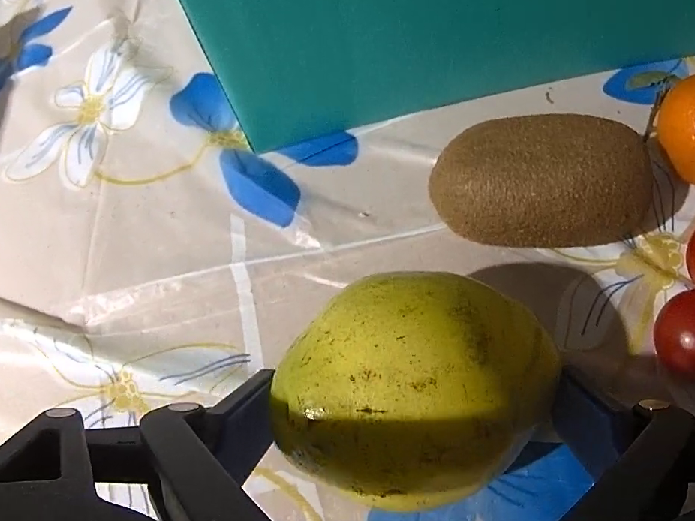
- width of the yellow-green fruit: 5.2 cm
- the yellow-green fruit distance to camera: 10.9 cm
